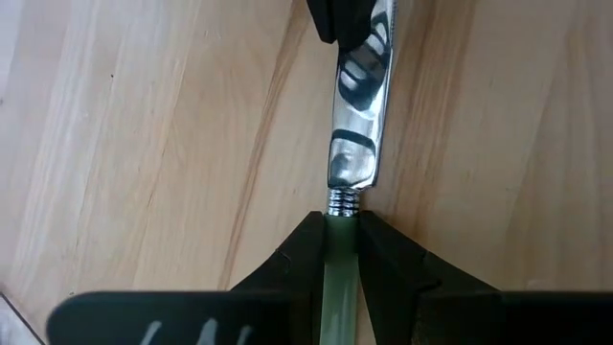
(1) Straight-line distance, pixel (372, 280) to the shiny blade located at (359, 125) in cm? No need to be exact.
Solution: The straight-line distance between pixel (372, 280) and the shiny blade located at (359, 125) is 5cm.
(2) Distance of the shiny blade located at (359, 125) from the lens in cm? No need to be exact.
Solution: As far as I can tell, the shiny blade located at (359, 125) is 10cm from the camera.
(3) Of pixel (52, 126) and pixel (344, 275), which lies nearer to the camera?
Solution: For pixel (52, 126) versus pixel (344, 275), closer to the camera is pixel (344, 275).
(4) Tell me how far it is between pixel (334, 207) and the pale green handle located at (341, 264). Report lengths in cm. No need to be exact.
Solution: From pixel (334, 207) to the pale green handle located at (341, 264) it is 2cm.
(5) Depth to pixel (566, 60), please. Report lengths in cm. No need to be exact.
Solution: In this image, the depth of pixel (566, 60) is roughly 8cm.
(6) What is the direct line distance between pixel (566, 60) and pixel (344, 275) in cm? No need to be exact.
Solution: As the crow flies, pixel (566, 60) to pixel (344, 275) is 9cm.
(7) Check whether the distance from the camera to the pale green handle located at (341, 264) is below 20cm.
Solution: yes
